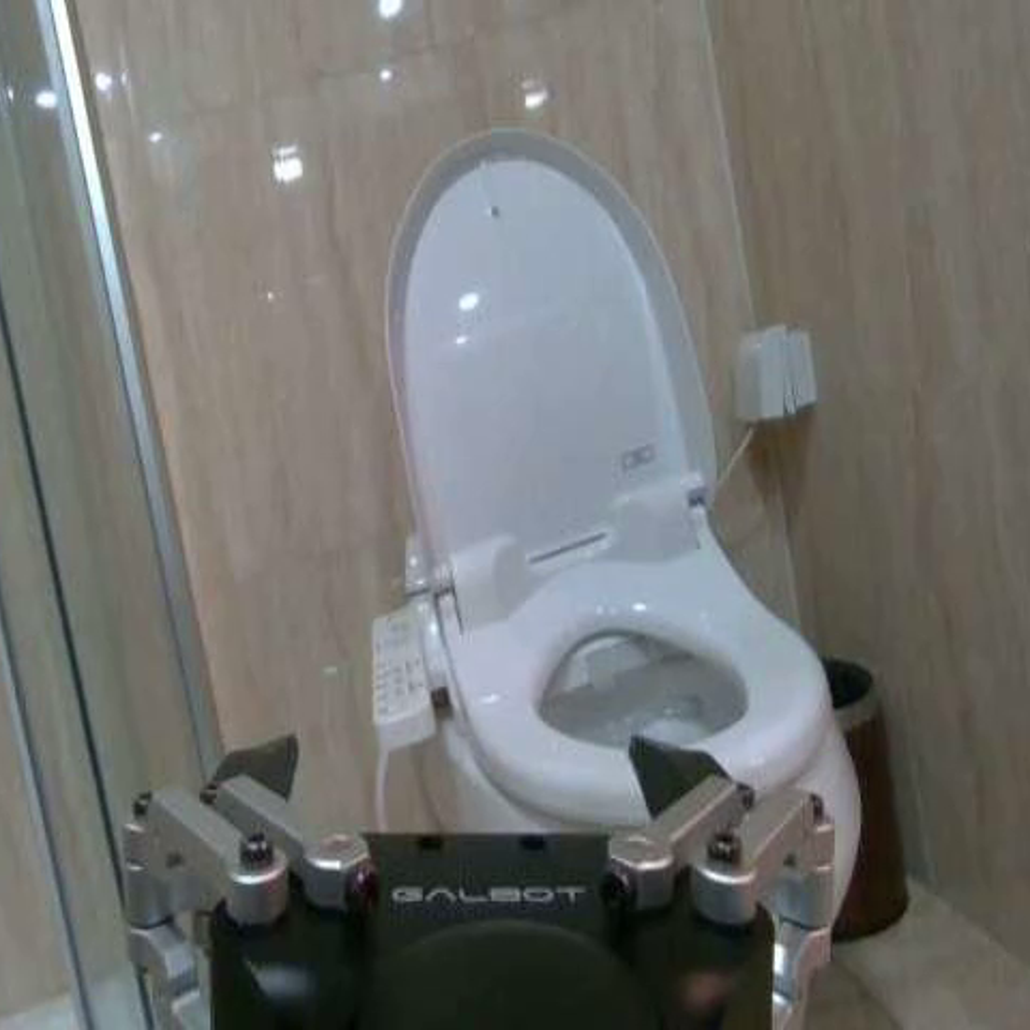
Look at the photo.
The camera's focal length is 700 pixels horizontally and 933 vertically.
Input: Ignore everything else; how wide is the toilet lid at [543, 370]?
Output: 390 millimetres
